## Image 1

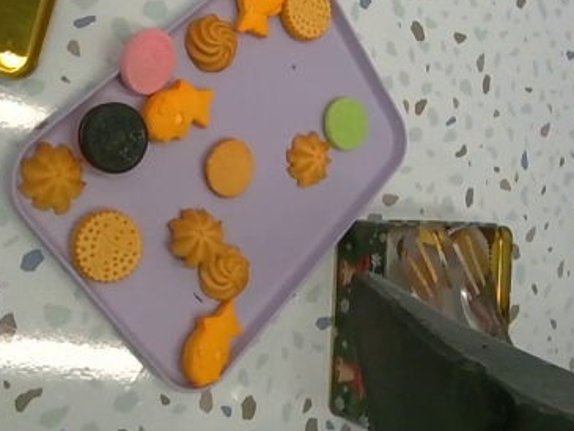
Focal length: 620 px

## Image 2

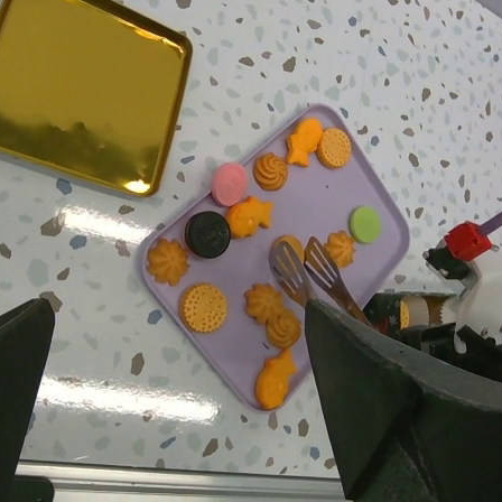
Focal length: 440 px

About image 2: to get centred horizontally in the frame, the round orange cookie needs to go left.
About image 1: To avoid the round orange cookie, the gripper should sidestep right.
